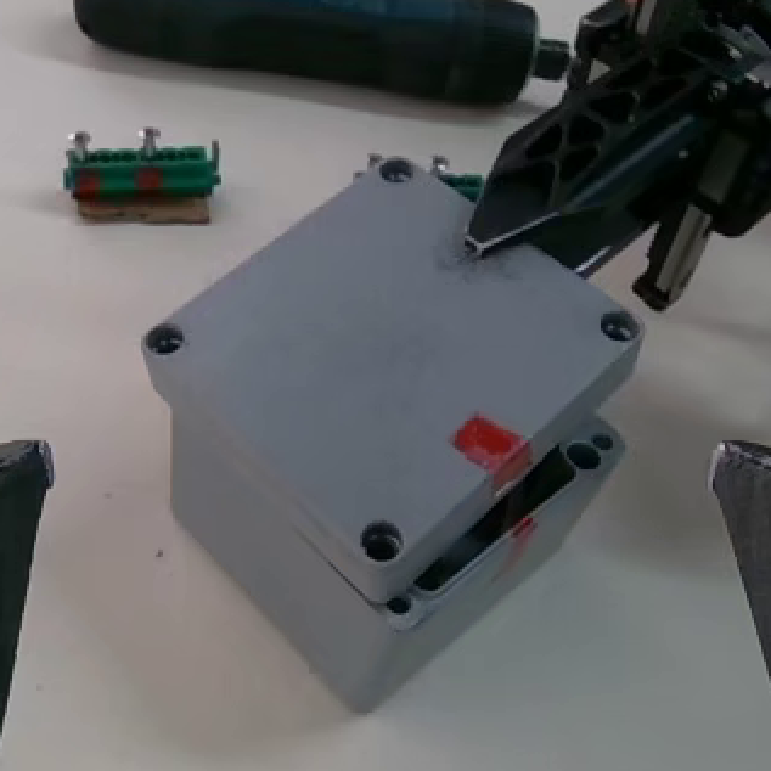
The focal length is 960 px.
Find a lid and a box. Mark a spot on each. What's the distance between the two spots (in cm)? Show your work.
Lid: pixel (392, 356), depth ≈ 18.5 cm
Box: pixel (341, 575), depth ≈ 17.4 cm
Offset across the image ≈ 4.1 cm
Depth offset = 18.5 - 17.4 = 1.1 cm
Total distance = √(offset across the image² + depth offset²) = √(4.1² + 1.1²) = 4.2 cm
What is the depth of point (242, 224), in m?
0.31
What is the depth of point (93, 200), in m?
0.29
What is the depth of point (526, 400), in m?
0.18
